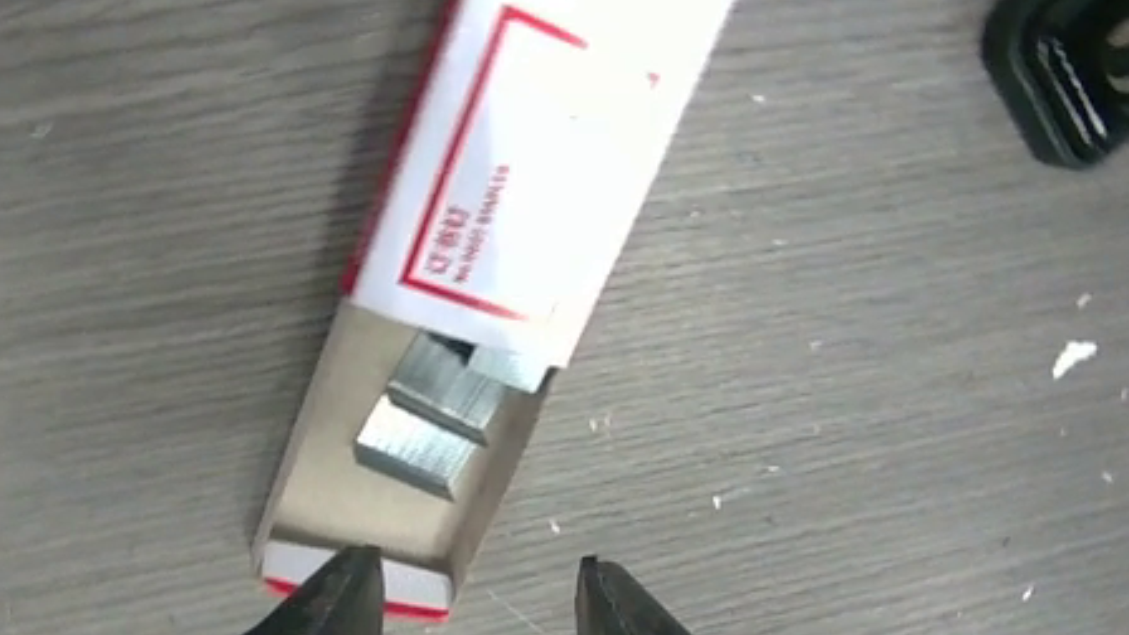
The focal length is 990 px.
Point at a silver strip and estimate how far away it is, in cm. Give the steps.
Position in the image: (401, 444)
Opposite edges: (401, 479), (429, 422)
Apparent span = √((429 − 401)² + (479 − 422)²) = 64 px
True span ≈ 1.2 cm
Depth = focal length × true span ÷ apparent span = 990 × 1.2 ÷ 64 = 18.6 cm
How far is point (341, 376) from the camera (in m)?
0.167
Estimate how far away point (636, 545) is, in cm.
20.2
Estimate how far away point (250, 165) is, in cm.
15.0
